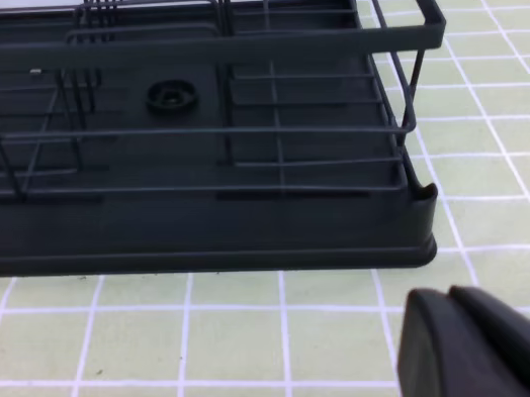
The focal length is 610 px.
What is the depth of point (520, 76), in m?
0.439
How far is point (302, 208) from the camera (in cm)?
34.0
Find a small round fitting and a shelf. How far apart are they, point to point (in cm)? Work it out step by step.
Small round fitting: pixel (172, 97), depth ≈ 43.3 cm
Shelf: pixel (136, 245), depth ≈ 32.7 cm
Difference in the image plane ≈ 9.3 cm
Depth difference = 43.3 - 32.7 = 10.6 cm
Total distance = sqrt(difference in the image plane^2 + depth difference^2) = sqrt(9.3^2 + 10.6^2) = 14.1 cm
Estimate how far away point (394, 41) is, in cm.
27.0
